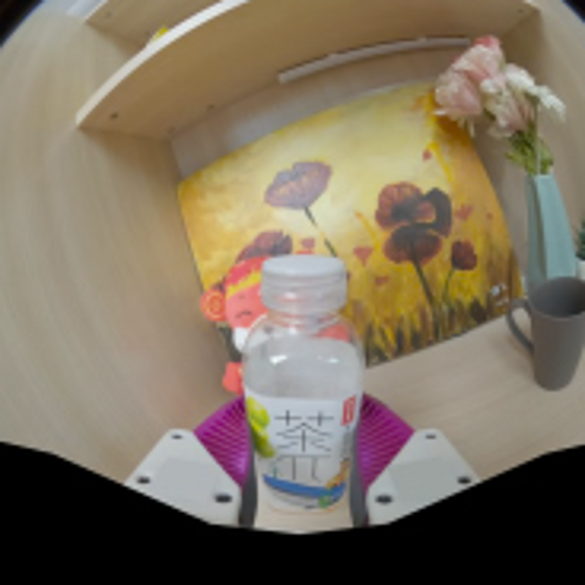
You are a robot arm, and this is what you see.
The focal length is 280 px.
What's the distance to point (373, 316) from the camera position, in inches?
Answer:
15.3 in.
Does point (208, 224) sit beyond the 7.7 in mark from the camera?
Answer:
Yes.
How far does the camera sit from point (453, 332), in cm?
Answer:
36.3 cm.
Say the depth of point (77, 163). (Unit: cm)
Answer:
23.6 cm.
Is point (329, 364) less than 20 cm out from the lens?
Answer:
Yes.
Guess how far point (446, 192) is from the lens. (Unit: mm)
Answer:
341 mm.
